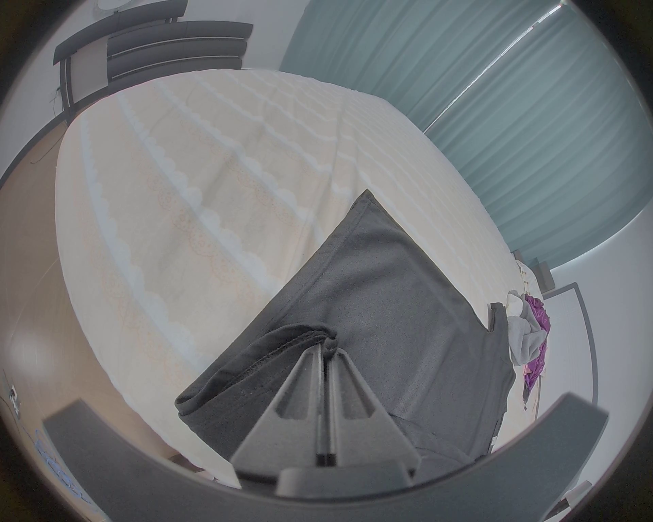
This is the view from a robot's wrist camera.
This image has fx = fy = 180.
viewer distance to pixel (472, 165): 1003 mm
pixel (404, 353) distance from lens: 161 mm
pixel (237, 192) depth (from camera): 155 mm
viewer distance to pixel (309, 212): 184 mm
